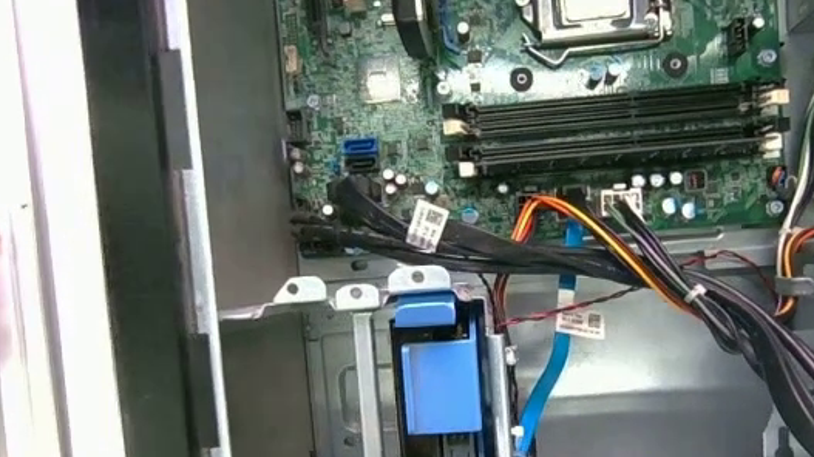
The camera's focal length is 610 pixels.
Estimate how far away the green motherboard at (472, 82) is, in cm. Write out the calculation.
True size ~ 24.4 cm
Opposite edges: (283, 82), (780, 82)
Size in the image = 780 - 283 = 497 px
Depth = focal length * true size / size in the image = 610 * 24.4 / 497 = 29.9 cm
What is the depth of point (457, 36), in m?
0.304
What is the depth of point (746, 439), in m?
0.327
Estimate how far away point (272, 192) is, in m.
0.289
